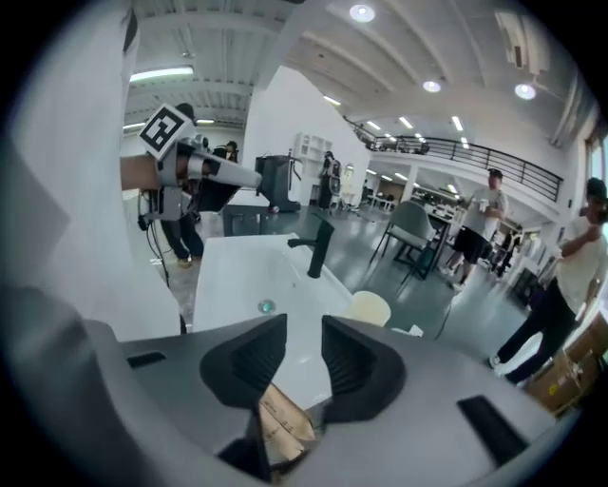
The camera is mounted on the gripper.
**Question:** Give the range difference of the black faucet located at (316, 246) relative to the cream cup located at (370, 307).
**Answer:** 0.5ft

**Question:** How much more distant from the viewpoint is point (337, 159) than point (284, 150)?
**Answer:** 2.4ft

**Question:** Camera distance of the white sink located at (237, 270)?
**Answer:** 1.4ft

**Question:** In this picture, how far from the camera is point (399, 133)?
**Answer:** 18.3ft

